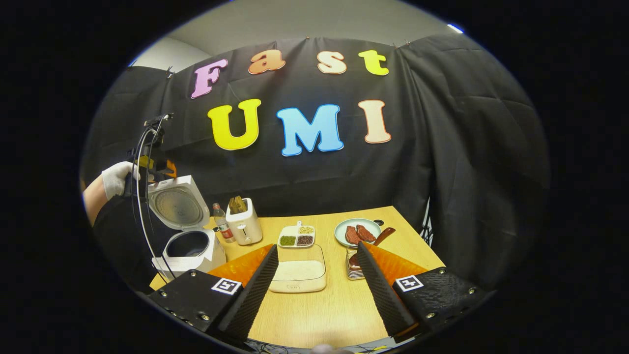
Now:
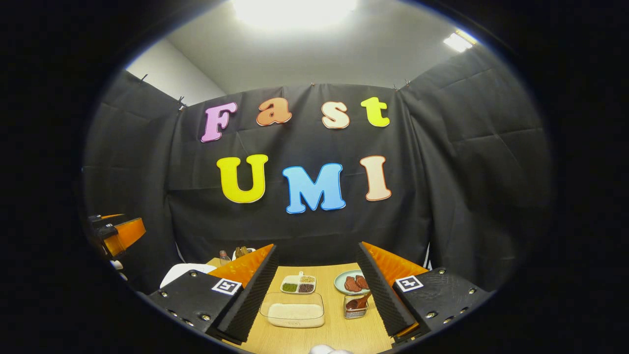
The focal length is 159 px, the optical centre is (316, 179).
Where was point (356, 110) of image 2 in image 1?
[353, 59]
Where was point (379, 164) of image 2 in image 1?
[378, 108]
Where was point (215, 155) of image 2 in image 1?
[206, 108]
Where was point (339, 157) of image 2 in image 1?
[336, 99]
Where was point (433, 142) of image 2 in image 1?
[434, 94]
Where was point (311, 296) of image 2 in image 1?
[311, 249]
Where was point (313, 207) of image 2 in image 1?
[310, 149]
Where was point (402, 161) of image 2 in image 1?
[402, 108]
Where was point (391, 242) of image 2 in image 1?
[392, 190]
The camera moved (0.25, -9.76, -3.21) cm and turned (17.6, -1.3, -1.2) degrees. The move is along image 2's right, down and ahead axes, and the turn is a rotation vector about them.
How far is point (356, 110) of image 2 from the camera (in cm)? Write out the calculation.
In image 1: (353, 59)
Lens distortion: too large to triangulate
Depth by eye ≈ 100.8 cm
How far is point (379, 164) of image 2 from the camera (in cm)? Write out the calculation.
In image 1: (378, 108)
Lens distortion: too large to triangulate
Depth by eye ≈ 94.5 cm
